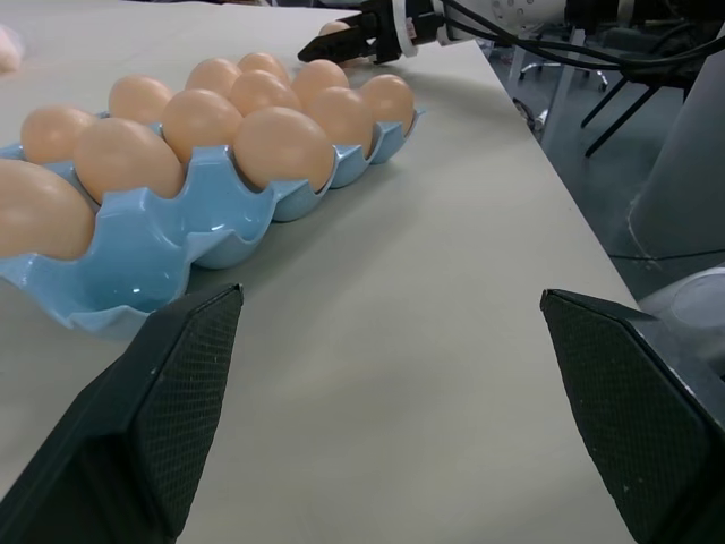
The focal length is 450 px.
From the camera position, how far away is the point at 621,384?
7.3cm

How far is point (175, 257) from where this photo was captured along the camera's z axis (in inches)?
6.62

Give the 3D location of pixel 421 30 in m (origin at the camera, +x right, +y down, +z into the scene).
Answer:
(0.055, -0.223, 0.403)

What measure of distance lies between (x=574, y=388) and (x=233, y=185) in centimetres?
15.8

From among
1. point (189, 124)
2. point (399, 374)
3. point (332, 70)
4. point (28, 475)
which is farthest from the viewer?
point (332, 70)

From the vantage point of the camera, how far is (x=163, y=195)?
0.190 m

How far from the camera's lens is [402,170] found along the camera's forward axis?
0.914ft

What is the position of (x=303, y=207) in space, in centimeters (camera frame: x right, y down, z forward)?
(-2.7, -3.1, 20.9)

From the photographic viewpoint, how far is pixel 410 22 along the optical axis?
398 mm

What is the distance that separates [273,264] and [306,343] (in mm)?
52

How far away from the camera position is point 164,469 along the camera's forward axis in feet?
0.210

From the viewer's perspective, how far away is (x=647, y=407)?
0.067m

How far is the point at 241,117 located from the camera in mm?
224

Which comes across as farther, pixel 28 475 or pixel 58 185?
pixel 58 185

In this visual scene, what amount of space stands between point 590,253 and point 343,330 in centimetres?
13.8

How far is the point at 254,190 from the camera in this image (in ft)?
0.673

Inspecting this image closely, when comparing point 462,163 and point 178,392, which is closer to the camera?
point 178,392

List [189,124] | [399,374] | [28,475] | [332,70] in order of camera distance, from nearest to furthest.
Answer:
1. [28,475]
2. [399,374]
3. [189,124]
4. [332,70]

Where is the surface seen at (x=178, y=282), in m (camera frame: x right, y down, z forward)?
(-0.065, 0.003, 0.158)

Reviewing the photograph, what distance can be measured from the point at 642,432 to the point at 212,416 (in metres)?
0.073

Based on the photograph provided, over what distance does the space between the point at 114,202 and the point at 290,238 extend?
0.260 ft

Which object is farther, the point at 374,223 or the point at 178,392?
the point at 374,223

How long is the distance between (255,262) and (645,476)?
17.0cm
